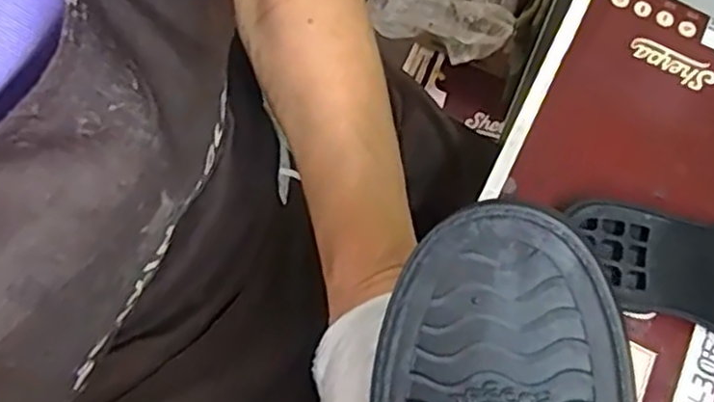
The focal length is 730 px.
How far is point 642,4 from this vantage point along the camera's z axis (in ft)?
1.590

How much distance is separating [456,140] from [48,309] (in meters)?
0.392

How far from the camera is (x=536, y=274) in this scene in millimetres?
209

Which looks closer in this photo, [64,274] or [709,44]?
[64,274]

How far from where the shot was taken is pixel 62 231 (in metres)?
0.226

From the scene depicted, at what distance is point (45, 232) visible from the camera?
22.4 centimetres

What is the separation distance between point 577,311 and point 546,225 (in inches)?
1.14

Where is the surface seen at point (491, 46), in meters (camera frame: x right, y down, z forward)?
(0.215, -0.244, 1.109)

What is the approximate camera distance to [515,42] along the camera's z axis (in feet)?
3.434

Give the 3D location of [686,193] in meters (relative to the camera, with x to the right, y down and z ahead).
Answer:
(0.214, -0.005, 0.453)

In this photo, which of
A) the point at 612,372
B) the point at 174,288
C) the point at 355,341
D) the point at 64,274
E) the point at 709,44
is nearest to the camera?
the point at 612,372

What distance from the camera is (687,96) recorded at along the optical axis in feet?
1.540

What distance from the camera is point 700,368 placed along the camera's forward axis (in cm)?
42.4

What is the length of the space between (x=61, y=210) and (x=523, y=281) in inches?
5.34

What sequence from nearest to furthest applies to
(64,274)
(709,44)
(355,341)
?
(64,274) → (355,341) → (709,44)

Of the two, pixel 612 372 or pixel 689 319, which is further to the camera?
pixel 689 319

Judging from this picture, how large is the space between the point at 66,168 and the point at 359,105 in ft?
0.473

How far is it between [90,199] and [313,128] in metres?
0.128

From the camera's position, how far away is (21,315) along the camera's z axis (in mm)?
230

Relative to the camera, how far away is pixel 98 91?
0.666 feet

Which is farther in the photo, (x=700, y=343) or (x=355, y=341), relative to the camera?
(x=700, y=343)

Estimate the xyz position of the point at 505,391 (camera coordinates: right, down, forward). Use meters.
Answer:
(0.046, 0.056, 0.225)

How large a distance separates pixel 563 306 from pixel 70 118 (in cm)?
14.6
